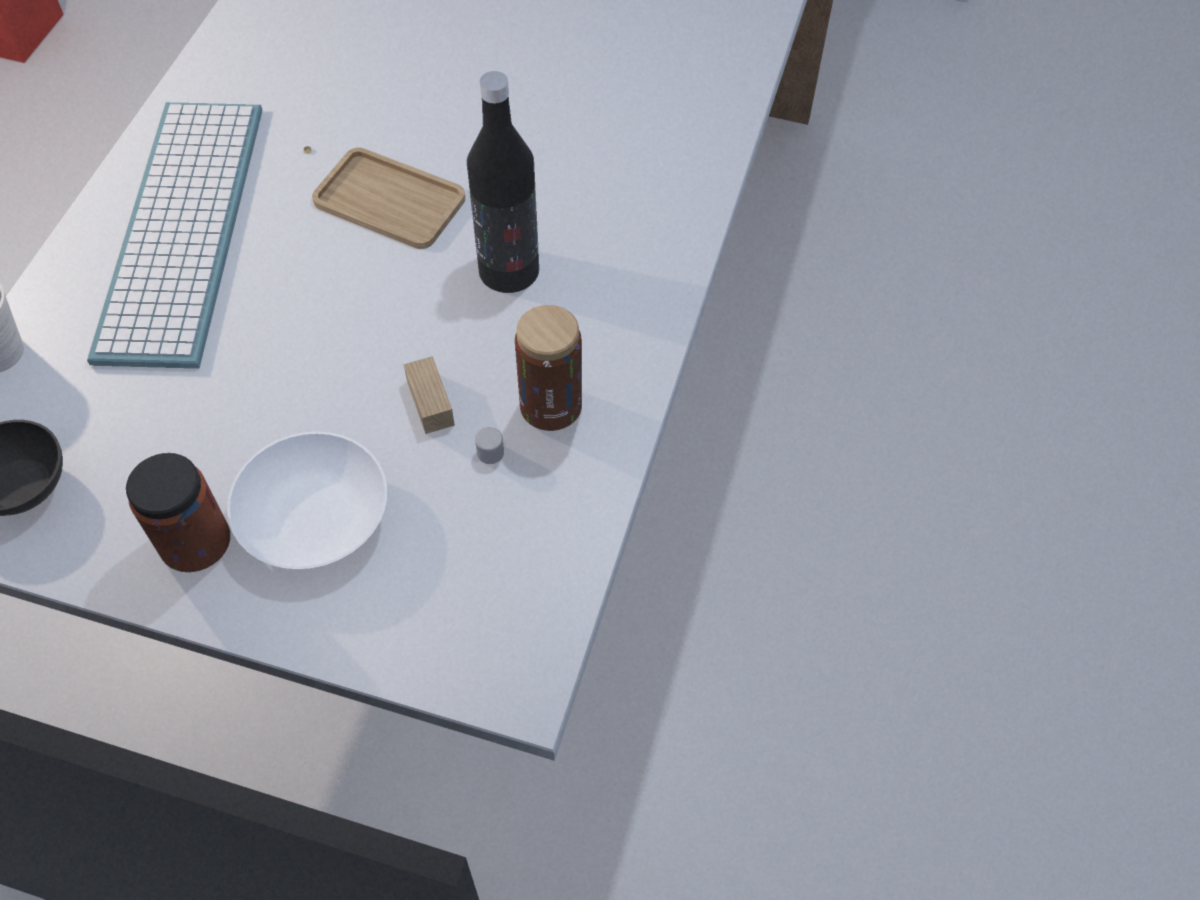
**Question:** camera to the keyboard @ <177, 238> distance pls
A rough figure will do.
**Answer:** approx. 1.6 meters

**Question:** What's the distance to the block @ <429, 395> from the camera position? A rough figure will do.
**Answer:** approx. 1.4 meters

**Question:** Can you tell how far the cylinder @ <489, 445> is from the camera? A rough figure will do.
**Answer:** approx. 1.4 meters

